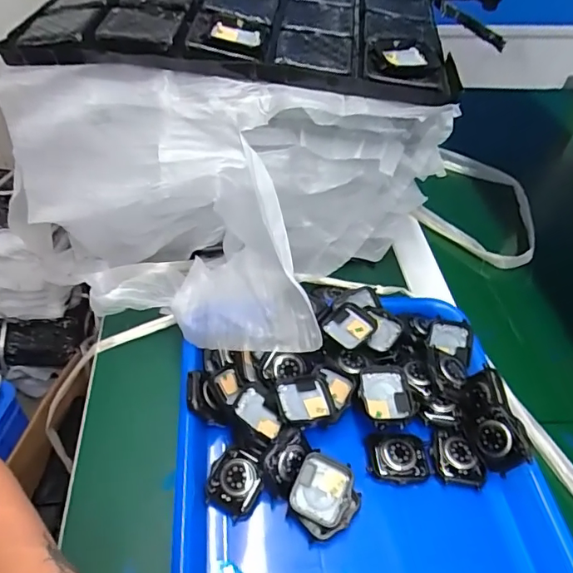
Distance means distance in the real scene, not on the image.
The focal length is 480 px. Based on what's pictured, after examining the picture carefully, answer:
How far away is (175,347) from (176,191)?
158 millimetres

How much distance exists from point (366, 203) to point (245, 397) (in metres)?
0.203

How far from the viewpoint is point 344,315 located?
424 mm

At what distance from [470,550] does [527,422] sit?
0.110 metres

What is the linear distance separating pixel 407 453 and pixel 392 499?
0.034 meters

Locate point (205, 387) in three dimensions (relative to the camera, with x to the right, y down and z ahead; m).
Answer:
(-0.062, 0.078, 0.362)

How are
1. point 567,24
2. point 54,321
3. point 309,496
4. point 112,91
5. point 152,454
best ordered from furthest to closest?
point 567,24
point 54,321
point 152,454
point 112,91
point 309,496

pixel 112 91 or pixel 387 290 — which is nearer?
pixel 112 91

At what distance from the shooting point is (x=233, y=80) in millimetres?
347

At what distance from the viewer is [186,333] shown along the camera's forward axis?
1.266 ft

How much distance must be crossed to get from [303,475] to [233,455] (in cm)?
5.1

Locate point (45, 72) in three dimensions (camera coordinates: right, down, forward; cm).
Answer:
(-18.2, -16.0, 35.5)

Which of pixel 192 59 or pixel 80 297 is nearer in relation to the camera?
pixel 192 59

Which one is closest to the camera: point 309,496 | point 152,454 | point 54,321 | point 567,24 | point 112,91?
point 309,496

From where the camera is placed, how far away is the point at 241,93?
34.9 cm

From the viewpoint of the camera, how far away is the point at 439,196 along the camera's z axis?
26.95 inches

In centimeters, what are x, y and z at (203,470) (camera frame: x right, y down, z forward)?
(-6.0, 13.2, 33.9)

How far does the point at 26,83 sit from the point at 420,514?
0.431 m

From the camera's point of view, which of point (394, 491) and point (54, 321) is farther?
point (54, 321)

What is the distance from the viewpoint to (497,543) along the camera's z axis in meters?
0.331

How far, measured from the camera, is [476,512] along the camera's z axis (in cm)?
34.3

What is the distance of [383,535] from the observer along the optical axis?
1.096 ft

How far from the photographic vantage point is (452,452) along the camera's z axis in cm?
36.6
